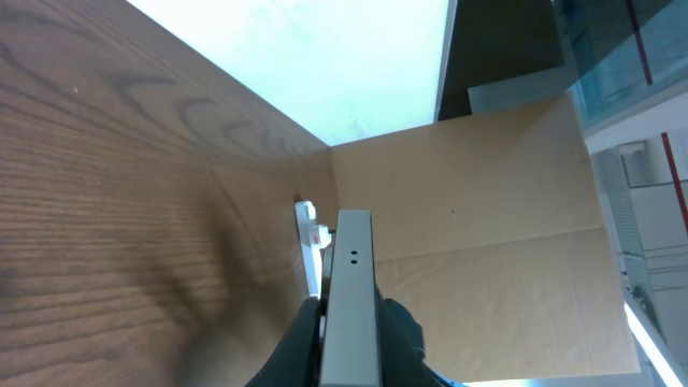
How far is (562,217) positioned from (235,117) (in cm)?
94.6

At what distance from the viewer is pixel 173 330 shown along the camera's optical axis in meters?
0.351

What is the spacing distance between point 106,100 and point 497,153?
3.329ft

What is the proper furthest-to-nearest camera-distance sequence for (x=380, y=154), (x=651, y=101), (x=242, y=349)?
(x=651, y=101) > (x=380, y=154) > (x=242, y=349)

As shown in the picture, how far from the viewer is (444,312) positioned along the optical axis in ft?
3.565

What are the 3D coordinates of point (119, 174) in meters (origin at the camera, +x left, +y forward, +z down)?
(0.210, 0.321, -0.018)

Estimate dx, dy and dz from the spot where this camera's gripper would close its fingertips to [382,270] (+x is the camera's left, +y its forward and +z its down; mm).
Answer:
(-116, 1047, 216)

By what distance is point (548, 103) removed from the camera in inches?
40.96

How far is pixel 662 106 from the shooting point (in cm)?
185.0

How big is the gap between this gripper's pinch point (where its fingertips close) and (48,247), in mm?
263

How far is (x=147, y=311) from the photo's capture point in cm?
32.4

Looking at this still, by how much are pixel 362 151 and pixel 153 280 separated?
0.908m

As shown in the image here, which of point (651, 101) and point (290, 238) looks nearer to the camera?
point (290, 238)

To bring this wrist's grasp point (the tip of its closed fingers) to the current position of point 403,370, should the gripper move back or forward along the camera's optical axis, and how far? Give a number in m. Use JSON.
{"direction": "back", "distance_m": 0.036}

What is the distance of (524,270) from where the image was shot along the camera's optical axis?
1036 millimetres

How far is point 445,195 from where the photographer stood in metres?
1.102

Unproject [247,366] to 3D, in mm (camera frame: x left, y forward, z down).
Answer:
(134, 471, 234)

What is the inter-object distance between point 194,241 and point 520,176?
95.7 centimetres

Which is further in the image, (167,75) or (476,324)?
(476,324)

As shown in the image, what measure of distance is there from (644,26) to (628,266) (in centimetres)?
201.7

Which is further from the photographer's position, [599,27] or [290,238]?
[599,27]

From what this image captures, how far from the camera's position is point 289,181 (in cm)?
77.4

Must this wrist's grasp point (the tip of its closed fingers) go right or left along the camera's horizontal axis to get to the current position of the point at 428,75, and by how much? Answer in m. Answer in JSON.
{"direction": "right", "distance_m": 0.164}

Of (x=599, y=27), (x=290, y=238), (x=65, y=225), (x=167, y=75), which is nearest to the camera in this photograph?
(x=65, y=225)

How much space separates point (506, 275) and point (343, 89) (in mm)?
750

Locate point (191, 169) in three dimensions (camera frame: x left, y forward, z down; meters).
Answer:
(0.192, 0.431, -0.030)

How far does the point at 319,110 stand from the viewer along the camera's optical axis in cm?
81.1
